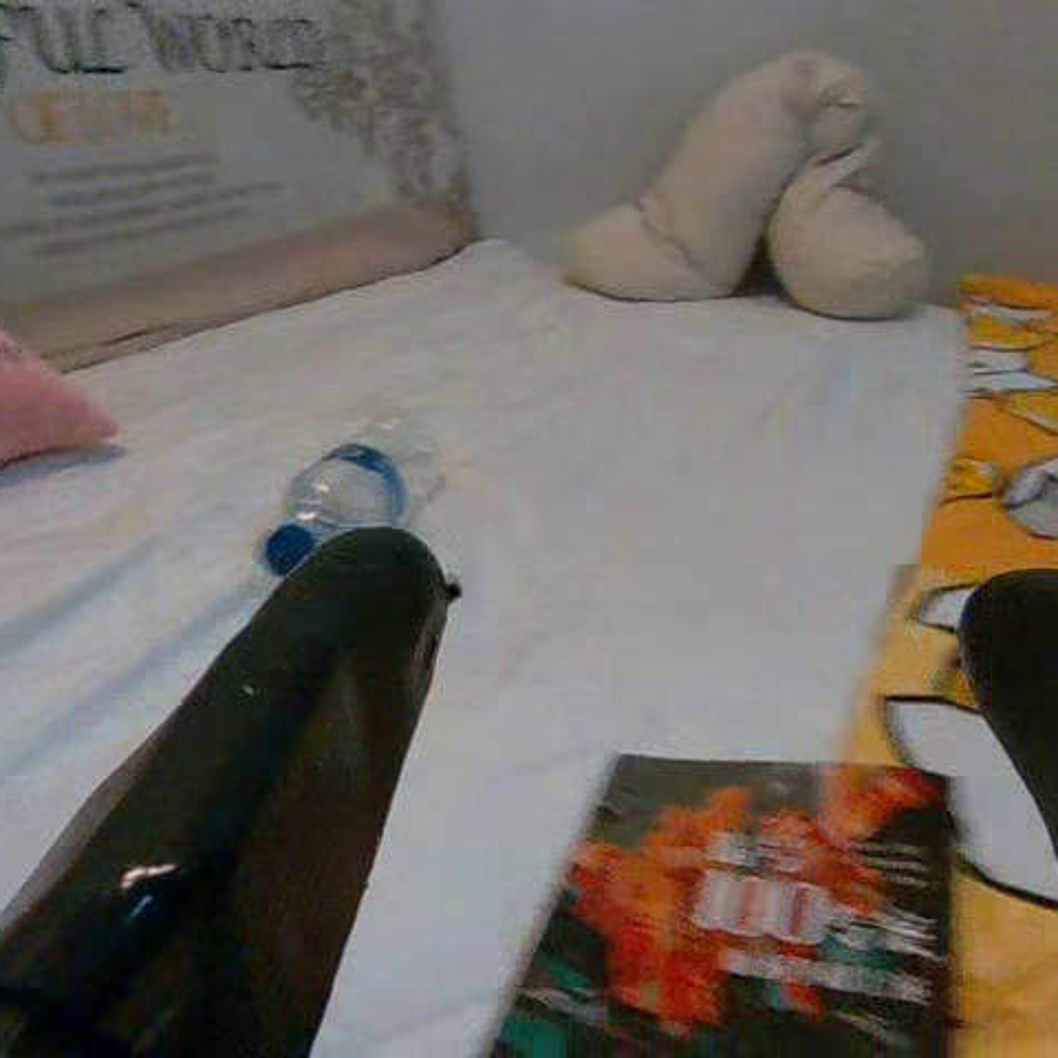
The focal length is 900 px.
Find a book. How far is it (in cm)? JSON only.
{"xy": [750, 909], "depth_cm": 31.2}
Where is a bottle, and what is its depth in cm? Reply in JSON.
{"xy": [378, 479], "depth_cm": 54.8}
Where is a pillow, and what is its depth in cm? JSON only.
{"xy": [5, 408], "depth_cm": 59.0}
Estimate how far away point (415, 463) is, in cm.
65.1
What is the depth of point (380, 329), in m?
0.977
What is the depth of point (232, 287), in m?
1.018
